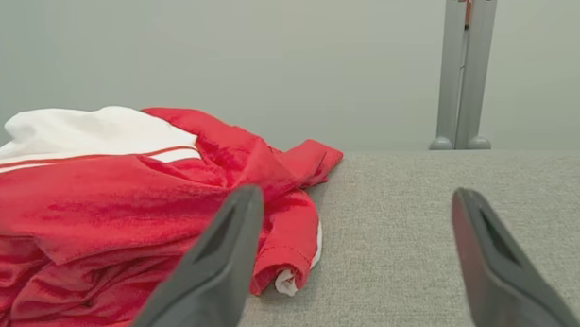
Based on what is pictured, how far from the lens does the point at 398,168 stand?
1.385ft

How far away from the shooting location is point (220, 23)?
2.359ft

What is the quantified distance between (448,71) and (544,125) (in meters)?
0.20

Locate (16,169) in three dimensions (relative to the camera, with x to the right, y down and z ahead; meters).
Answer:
(-0.158, 0.004, 0.285)

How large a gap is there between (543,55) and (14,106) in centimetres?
85.9

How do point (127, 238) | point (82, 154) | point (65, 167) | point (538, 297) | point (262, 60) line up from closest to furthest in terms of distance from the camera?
point (538, 297), point (127, 238), point (65, 167), point (82, 154), point (262, 60)

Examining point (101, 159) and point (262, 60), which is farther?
point (262, 60)

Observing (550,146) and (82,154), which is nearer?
(82,154)

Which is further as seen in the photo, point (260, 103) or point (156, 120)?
point (260, 103)

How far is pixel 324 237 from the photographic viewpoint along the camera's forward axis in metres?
0.33

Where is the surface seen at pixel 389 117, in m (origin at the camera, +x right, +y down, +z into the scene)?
(0.168, -0.077, 0.763)

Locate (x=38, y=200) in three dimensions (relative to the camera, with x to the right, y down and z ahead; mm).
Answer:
(-129, 20, 251)

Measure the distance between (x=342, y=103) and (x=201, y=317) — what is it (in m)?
0.70

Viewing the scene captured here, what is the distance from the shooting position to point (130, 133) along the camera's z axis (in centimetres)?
31.6

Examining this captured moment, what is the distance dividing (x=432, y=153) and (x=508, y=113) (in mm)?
372

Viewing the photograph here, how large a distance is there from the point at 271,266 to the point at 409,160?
0.734 feet

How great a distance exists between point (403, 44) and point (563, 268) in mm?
500

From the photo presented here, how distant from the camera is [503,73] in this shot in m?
0.71

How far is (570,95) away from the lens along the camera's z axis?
71.1 centimetres

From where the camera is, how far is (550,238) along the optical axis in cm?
30.5

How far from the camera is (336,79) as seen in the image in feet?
2.43

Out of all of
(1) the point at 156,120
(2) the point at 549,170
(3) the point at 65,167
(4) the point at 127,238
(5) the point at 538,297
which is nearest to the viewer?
(5) the point at 538,297

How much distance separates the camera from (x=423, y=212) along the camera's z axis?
0.35 meters
